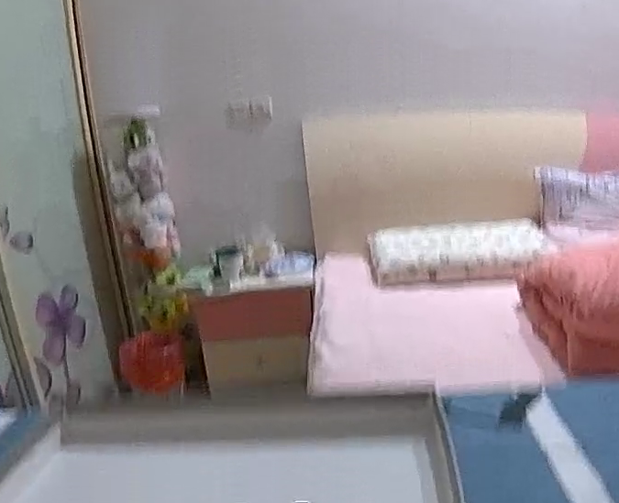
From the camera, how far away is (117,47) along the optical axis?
7.415 feet

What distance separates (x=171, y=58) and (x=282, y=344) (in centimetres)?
128.2

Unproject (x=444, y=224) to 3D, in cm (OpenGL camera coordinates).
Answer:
(53.7, 12.3, -223.8)

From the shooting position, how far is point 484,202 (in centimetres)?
221.1

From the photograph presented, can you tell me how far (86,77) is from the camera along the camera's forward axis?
7.429ft

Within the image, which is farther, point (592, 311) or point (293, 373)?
point (293, 373)

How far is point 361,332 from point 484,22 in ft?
4.87

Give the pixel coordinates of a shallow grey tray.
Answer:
(447, 482)

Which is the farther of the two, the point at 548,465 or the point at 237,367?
the point at 237,367

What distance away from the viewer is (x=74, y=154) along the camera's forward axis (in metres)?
2.16

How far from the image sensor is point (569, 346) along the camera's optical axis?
46.55 inches

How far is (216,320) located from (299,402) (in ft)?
5.57

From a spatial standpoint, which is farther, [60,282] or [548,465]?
[60,282]

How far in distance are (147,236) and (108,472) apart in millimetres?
1850

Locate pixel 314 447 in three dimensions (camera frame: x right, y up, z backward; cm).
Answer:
(0.4, -14.6, -40.7)

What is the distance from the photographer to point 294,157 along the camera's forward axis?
230.8 centimetres

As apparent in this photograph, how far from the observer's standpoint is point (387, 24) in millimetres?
2192

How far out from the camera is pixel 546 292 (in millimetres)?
1389
